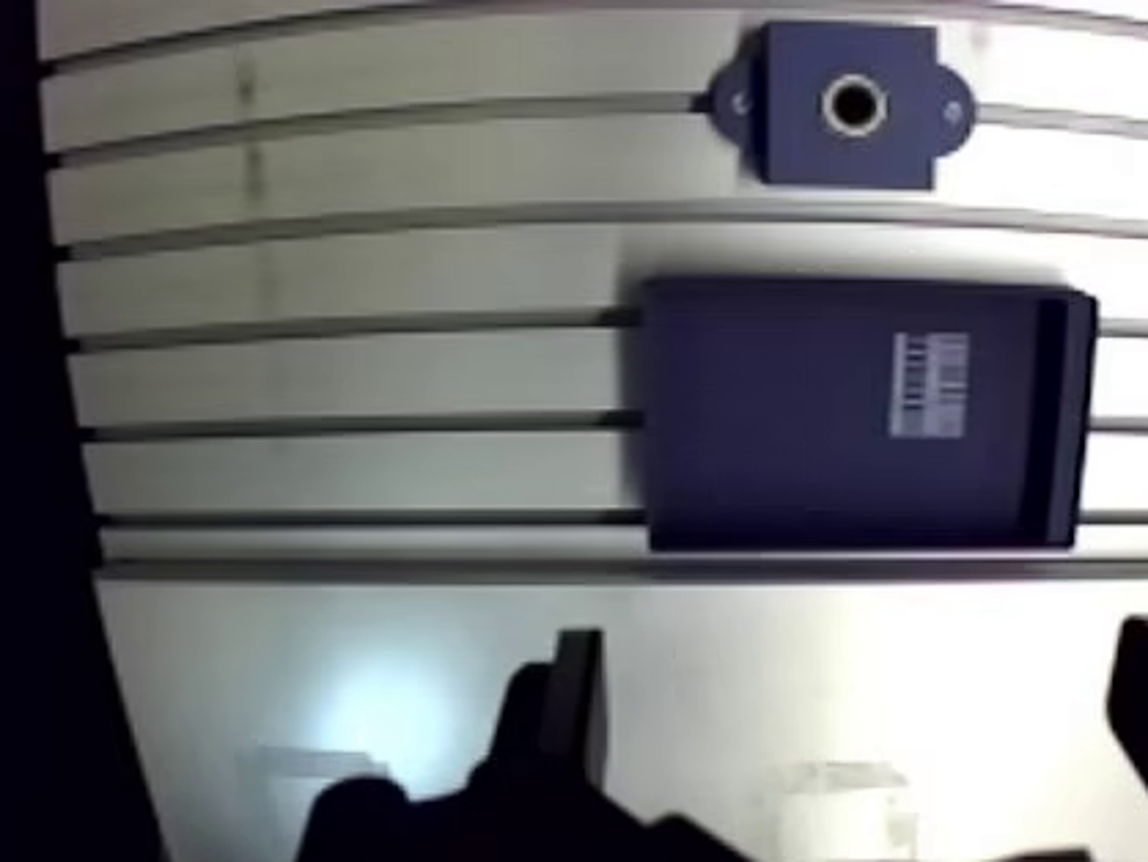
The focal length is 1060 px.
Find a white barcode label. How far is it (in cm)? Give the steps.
Position in the image: (932, 385)
Edges: (928, 333), (928, 437)
Size in the image = 437 − 333 = 104 px
True size ≈ 5.1 cm
Depth = focal length × true size / size in the image = 1060 × 5.1 / 104 = 52.0 cm
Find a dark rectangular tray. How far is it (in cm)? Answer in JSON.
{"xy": [784, 413], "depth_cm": 49.7}
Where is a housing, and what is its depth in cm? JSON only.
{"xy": [847, 102], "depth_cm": 43.2}
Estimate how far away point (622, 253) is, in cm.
47.5
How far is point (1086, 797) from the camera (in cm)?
57.2
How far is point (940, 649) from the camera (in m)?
0.536
